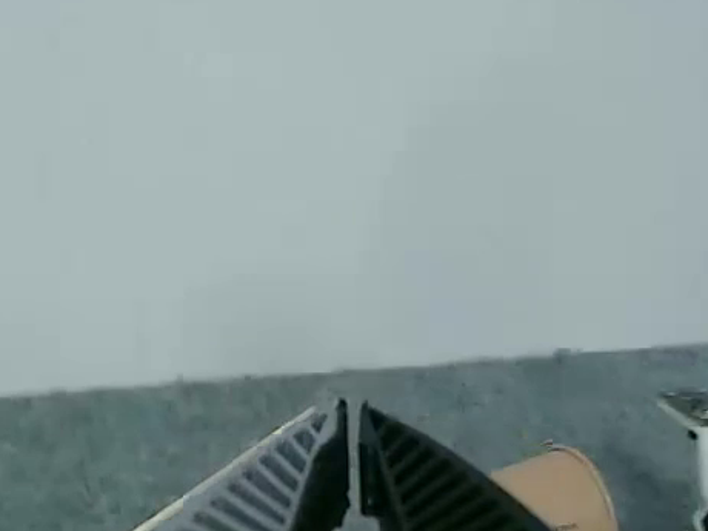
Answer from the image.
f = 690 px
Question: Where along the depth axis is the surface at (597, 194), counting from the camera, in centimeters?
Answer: 53.7 centimeters, roughly.

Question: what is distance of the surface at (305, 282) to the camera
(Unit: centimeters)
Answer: The depth is 48.8 centimeters.

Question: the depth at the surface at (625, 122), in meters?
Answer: About 0.516 meters.

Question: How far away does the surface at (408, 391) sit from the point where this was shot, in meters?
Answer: Somewhere near 0.527 meters.

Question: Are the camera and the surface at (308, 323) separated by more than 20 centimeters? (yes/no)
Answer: Yes.

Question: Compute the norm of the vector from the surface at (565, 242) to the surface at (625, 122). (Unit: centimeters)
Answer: Around 10.0 centimeters, point to point.

